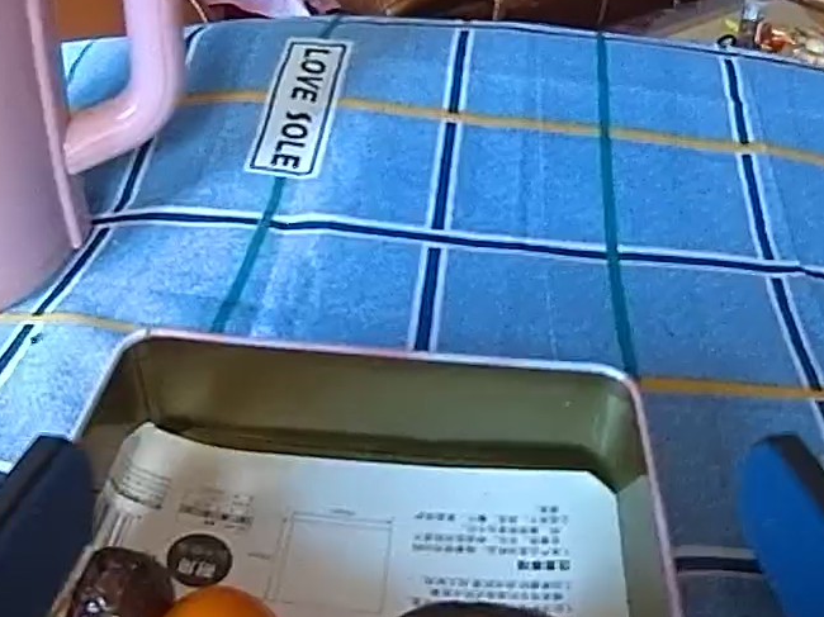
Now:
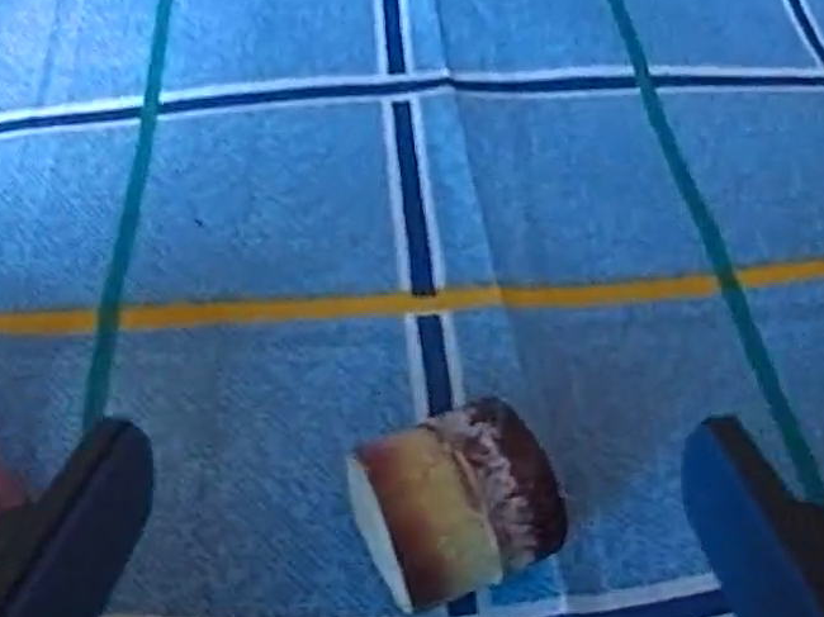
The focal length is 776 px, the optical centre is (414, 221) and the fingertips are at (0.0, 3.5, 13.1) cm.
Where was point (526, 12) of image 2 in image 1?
out of view
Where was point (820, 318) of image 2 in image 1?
out of view
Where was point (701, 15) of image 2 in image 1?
out of view
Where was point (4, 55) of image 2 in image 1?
[482, 191]
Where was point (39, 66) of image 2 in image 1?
[516, 206]
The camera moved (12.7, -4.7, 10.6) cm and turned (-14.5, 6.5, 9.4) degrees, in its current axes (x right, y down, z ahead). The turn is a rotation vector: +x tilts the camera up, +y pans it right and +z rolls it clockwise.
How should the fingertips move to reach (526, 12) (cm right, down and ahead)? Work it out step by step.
In image 1: out of view, so can't triangulate
Estimated depth ≈ 25.1 cm
Right of the camera ≈ 3.7 cm
Down from the camera ≈ -7.0 cm
Offset = (right, down, depth) − fingertips = (3.7, -7.0, 25.1) − (0.0, 3.5, 13.1) = (3.7, -10.5, 12.0) cm
Between the fingers? no
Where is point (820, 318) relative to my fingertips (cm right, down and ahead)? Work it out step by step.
In image 1: out of view, so can't triangulate
Estimated depth ≈ 17.9 cm
Right of the camera ≈ 10.4 cm
Down from the camera ≈ 2.5 cm
Offset = (right, down, depth) − fingertips = (10.4, 2.5, 17.9) − (0.0, 3.5, 13.1) = (10.4, -1.0, 4.8) cm
Between the fingers? no
